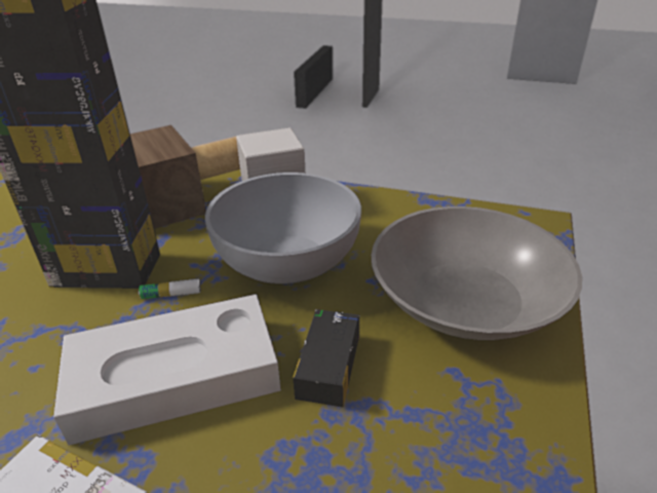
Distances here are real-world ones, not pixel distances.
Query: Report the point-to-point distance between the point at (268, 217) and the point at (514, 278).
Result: 0.207 m
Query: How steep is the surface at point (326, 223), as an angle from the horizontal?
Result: 47°
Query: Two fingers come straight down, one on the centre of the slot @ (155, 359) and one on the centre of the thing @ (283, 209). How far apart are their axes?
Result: 0.146 m
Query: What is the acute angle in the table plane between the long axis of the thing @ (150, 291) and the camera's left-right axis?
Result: 9°
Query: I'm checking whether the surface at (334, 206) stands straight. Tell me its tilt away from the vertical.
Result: 22°
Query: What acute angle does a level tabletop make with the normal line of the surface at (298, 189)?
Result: 12°
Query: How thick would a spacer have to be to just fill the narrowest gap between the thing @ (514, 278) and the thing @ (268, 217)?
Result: 0.015 m
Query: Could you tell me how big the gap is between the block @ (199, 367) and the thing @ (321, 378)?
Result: 0.011 m
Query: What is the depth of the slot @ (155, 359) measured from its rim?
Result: 0.005 m
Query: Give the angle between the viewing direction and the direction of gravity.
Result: 54°
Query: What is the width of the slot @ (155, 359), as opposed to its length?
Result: 0.028 m
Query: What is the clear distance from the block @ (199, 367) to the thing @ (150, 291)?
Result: 0.042 m
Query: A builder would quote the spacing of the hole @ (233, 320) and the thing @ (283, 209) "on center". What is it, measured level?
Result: 0.099 m
